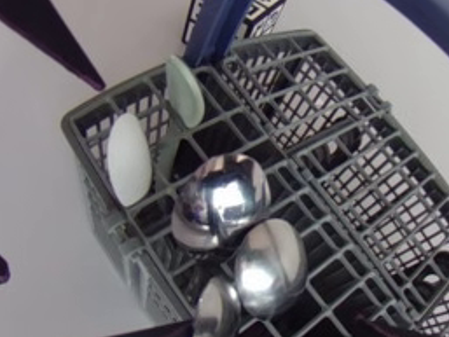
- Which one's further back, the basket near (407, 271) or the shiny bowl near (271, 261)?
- It would be the basket.
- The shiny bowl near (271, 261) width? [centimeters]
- It's about 2.3 centimeters across.
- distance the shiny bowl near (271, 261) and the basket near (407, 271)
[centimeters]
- 7.7 centimeters or so.
